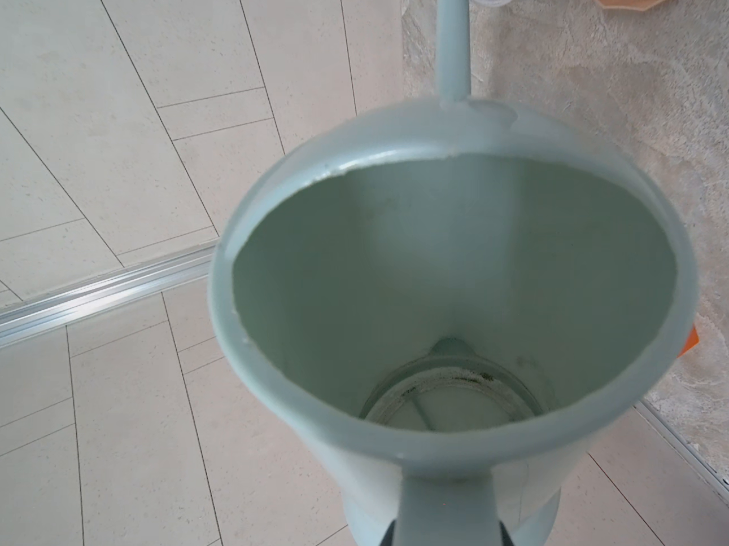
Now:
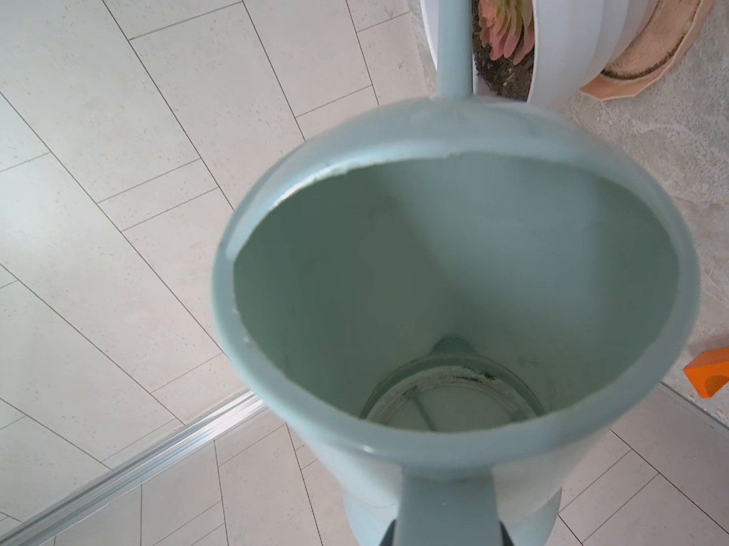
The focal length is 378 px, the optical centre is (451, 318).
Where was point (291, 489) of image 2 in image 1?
[168, 393]
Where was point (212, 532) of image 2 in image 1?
[56, 431]
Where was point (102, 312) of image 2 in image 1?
out of view
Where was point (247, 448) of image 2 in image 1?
[112, 341]
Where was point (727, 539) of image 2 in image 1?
[607, 482]
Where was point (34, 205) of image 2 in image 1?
out of view
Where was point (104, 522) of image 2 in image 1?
out of view
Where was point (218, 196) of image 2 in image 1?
out of view
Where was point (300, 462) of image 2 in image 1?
[182, 365]
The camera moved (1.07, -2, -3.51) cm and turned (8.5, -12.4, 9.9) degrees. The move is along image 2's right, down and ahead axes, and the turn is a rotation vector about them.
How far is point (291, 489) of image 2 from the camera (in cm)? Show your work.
Match in image 1: (168, 393)
Lens distortion: small, but non-square pixels can throw off triangulation
Depth ≈ 53.1 cm
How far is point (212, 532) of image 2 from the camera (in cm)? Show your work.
Match in image 1: (56, 431)
Lens distortion: small, but non-square pixels can throw off triangulation
Depth ≈ 51.3 cm
